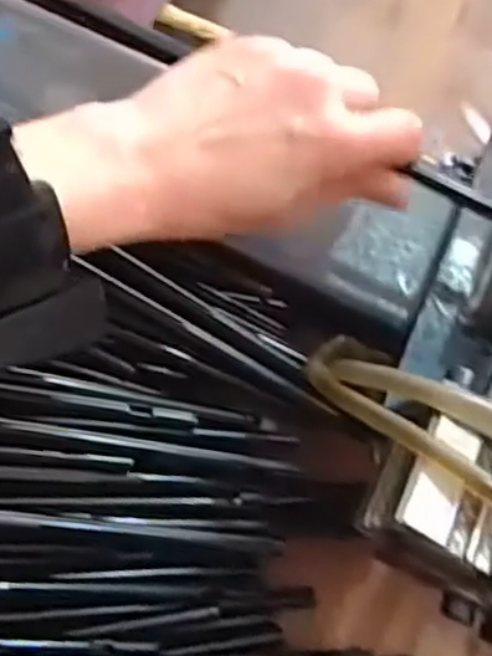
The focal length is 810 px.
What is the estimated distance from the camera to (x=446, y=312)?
14.99 inches

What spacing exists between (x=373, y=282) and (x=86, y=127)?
0.17 m

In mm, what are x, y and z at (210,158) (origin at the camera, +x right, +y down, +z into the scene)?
(-13, -63, 290)

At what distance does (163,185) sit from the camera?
0.939ft

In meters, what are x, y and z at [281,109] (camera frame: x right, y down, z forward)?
(0.013, -0.082, 0.295)

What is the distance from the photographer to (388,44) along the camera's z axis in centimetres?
54.1

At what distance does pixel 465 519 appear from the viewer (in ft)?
0.98

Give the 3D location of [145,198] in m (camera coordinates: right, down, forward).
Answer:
(-0.036, -0.047, 0.285)

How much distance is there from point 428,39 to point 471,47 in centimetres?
3.0

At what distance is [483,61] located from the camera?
54.6cm

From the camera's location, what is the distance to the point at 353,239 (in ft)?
1.33

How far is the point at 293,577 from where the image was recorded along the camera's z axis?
0.43 meters

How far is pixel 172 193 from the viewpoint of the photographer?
28.8 cm

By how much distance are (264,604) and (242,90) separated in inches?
9.70

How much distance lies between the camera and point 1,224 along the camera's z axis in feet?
0.83
